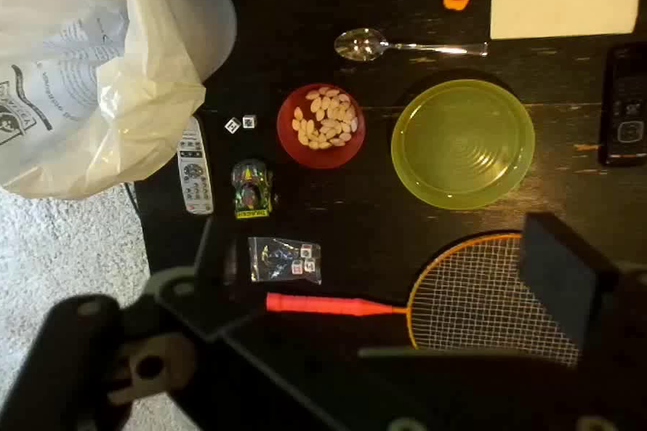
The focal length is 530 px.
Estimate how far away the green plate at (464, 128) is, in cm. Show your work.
Real span ≈ 18.7 cm
Opposite edges: (392, 144), (533, 144)
Apparent span = 533 - 392 = 141 px
Distance from the camera = focal length × real span / apparent span = 530 × 18.7 / 141 = 70.3 cm
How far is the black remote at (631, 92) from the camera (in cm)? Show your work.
Real span ≈ 15.6 cm
Opposite edges: (627, 164), (634, 43)
Apparent span = √((634 - 627)² + (164 - 43)²) = 121 px
Distance from the camera = focal length × real span / apparent span = 530 × 15.6 / 121 = 68.3 cm
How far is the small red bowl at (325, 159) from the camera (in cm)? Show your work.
Real span ≈ 12.8 cm
Opposite edges: (277, 126), (365, 126)
Apparent span = 365 - 277 = 88 px
Distance from the camera = focal length × real span / apparent span = 530 × 12.8 / 88 = 77.1 cm
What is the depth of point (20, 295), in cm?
175.7
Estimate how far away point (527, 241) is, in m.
0.158
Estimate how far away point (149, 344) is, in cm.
11.2
